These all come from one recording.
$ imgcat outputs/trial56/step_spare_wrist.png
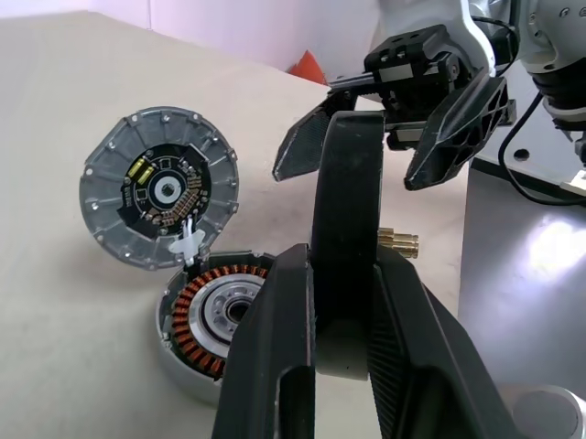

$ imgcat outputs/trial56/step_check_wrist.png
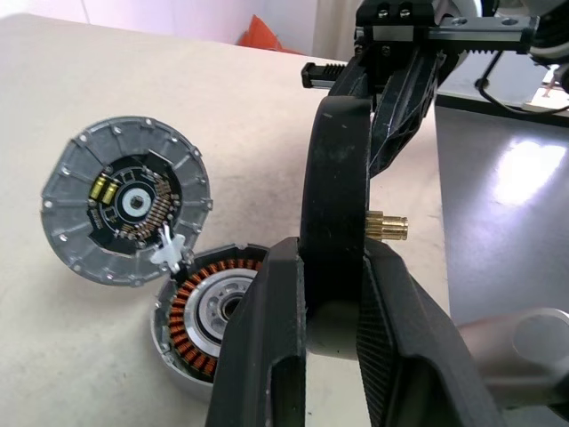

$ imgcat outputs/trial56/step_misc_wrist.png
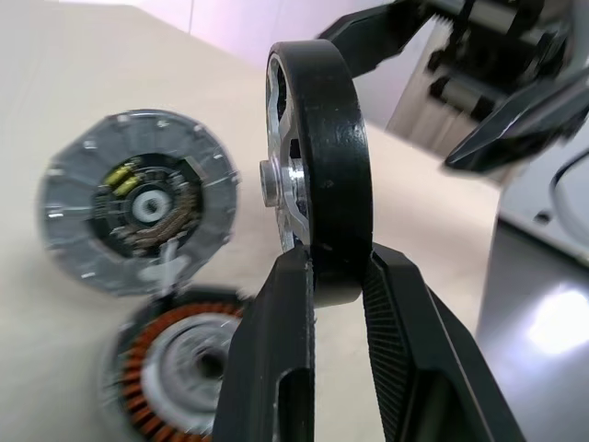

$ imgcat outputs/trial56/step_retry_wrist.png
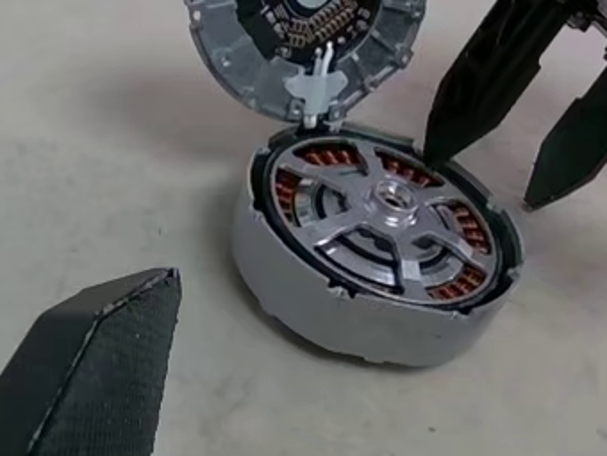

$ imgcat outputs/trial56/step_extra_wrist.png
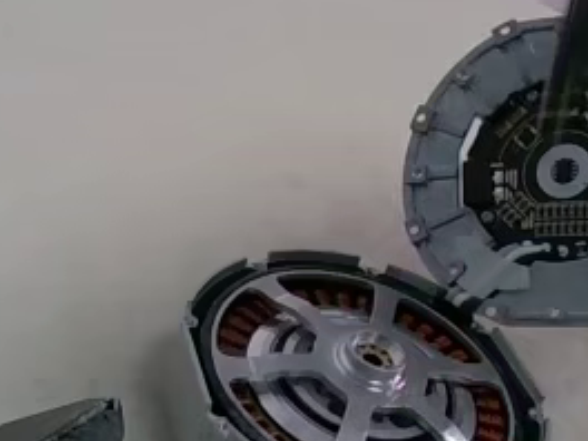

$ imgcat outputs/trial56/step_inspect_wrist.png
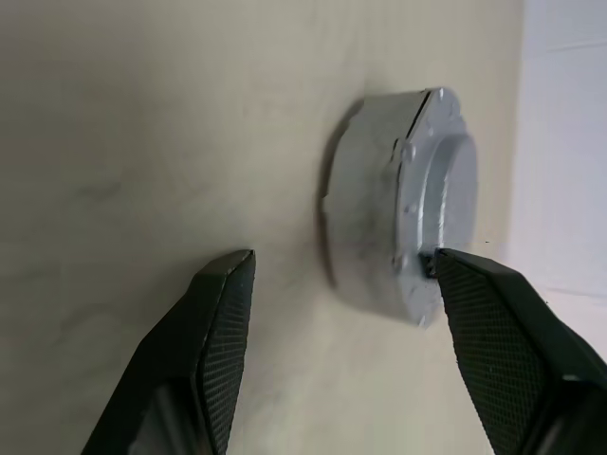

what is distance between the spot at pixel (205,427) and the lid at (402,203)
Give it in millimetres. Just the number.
76
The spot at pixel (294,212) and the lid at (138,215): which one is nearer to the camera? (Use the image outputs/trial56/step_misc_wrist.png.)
spot at pixel (294,212)
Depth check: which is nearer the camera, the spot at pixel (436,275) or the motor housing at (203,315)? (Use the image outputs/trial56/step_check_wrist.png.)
motor housing at (203,315)
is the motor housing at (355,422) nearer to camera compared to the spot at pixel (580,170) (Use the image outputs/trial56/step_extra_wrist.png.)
yes
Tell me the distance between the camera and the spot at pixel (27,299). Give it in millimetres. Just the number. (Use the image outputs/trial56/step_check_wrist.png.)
222
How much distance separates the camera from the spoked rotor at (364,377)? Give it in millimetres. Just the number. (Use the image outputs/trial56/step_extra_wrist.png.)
217
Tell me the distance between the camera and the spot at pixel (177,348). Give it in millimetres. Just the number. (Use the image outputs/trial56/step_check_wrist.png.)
181
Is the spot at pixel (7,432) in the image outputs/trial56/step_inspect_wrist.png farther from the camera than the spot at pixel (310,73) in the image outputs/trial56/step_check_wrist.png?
no
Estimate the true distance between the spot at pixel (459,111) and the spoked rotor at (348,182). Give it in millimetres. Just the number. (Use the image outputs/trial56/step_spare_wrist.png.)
97
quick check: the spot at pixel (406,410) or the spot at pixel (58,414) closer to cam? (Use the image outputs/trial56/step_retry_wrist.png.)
spot at pixel (58,414)
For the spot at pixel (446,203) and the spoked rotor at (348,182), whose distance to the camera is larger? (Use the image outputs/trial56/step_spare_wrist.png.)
spot at pixel (446,203)
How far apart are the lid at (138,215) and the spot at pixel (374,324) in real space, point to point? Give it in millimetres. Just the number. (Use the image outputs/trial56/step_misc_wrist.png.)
132
